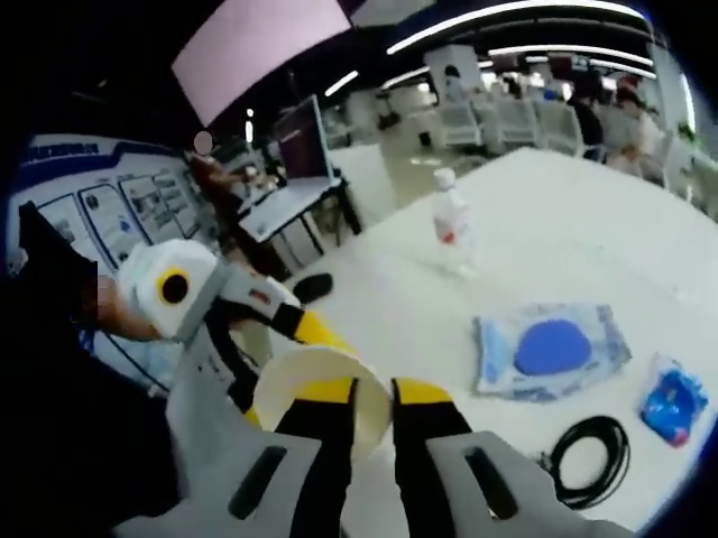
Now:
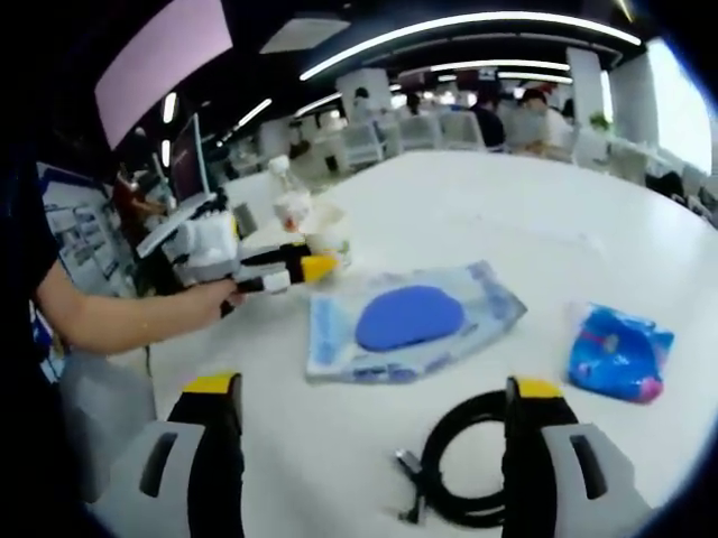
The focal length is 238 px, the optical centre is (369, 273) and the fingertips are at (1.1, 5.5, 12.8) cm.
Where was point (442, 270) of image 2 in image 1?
[578, 307]
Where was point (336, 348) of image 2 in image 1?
[499, 369]
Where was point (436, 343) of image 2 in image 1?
[570, 374]
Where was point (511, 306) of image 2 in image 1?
[621, 352]
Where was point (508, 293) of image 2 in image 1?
[622, 341]
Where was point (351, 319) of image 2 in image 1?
[510, 345]
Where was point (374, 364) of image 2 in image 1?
[528, 386]
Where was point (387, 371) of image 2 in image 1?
[537, 393]
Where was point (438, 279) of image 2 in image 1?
[574, 315]
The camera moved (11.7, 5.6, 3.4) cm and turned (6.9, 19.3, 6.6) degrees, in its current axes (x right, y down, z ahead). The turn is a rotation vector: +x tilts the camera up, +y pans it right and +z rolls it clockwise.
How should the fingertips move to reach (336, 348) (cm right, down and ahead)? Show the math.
Same point in image 1: (499, 369)
Lens distortion: too large to triangulate
Estimated depth ≈ 22.6 cm
Right of the camera ≈ -3.4 cm
Down from the camera ≈ 7.4 cm
Offset = (right, down, depth) - fingertips = (-3.4, 7.4, 22.6) - (1.1, 5.5, 12.8) = (-4.5, 1.9, 9.8) cm
Between the fingers? no
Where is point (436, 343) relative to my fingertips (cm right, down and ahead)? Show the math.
Same point in image 1: (570, 374)
Lens distortion: too large to triangulate
Estimated depth ≈ 20.7 cm
Right of the camera ≈ 6.2 cm
Down from the camera ≈ 6.5 cm
Offset = (right, down, depth) - fingertips = (6.2, 6.5, 20.7) - (1.1, 5.5, 12.8) = (5.1, 1.0, 7.9) cm
Between the fingers? no
